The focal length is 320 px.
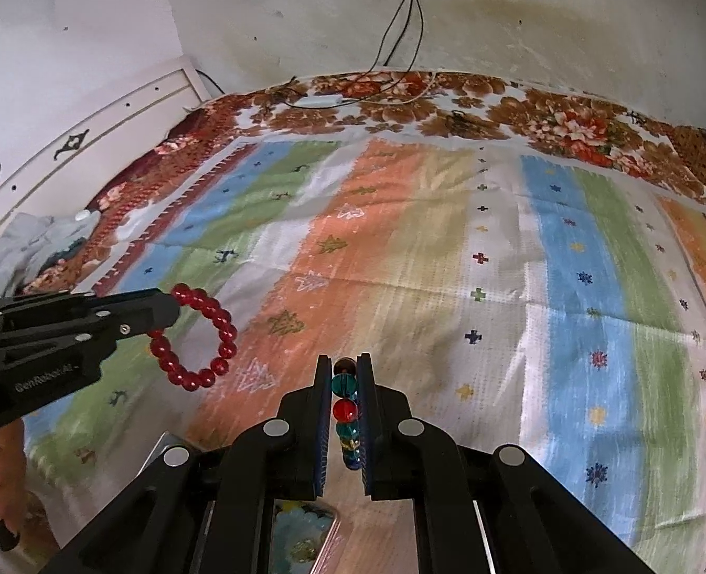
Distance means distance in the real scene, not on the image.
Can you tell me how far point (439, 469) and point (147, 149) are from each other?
1178 mm

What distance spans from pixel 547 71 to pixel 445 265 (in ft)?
2.713

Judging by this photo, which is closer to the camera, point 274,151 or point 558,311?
point 558,311

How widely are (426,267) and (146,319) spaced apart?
29.8 cm

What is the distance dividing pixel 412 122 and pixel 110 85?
0.999 metres

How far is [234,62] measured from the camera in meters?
0.947

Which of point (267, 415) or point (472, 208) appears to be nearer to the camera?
point (267, 415)

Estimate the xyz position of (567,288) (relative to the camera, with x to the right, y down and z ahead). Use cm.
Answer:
(24.7, 0.1, 31.3)

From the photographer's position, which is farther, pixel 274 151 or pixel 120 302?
pixel 274 151

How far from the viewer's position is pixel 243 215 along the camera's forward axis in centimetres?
50.0

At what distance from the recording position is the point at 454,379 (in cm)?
26.8

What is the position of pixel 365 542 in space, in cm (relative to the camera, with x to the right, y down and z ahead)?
(1.0, 18.3, 17.9)

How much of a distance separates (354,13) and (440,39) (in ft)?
0.903

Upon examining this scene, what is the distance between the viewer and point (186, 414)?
0.264 m

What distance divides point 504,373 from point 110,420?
0.401 metres

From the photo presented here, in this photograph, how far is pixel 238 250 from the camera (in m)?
0.434

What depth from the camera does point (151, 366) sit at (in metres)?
0.303

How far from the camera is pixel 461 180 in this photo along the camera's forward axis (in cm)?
49.5

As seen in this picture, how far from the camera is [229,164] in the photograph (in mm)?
672

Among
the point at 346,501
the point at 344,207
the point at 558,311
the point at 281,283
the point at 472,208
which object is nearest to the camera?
the point at 346,501

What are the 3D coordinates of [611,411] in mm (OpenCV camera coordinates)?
(243, 116, 212)

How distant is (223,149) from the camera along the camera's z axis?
744 millimetres

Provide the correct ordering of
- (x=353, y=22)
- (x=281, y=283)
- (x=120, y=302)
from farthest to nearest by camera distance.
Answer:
1. (x=353, y=22)
2. (x=281, y=283)
3. (x=120, y=302)
